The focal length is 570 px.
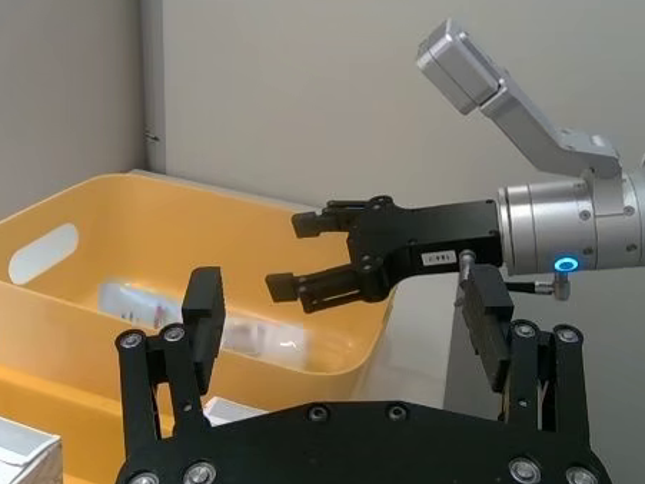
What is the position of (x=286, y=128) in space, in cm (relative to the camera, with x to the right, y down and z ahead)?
(-4.5, -14.4, 70.7)

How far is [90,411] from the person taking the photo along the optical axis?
338mm

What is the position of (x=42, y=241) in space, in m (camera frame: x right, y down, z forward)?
(-0.300, -0.001, 0.602)

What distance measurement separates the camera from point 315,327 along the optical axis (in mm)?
518

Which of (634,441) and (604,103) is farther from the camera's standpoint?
(634,441)

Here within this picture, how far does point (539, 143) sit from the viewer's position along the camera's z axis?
296mm

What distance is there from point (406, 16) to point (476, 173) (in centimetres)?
19.8

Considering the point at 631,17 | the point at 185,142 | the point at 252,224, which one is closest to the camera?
the point at 252,224

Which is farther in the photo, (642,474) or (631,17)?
(642,474)

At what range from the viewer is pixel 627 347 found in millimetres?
709

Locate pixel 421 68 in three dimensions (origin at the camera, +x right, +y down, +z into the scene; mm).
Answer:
(51, -89, 285)

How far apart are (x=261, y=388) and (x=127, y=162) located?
0.56 metres

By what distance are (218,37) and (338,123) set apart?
181 millimetres

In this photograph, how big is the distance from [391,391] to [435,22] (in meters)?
0.40

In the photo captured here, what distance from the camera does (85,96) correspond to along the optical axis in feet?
2.18

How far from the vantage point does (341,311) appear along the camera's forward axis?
50.7 cm

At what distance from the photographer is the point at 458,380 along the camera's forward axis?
29.94 inches

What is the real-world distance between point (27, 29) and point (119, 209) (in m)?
0.21

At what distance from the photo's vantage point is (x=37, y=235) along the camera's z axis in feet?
1.45

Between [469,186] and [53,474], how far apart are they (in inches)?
20.97

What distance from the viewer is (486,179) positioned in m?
0.66

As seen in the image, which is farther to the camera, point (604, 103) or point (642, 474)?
point (642, 474)

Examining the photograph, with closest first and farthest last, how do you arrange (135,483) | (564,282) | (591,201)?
(135,483)
(591,201)
(564,282)
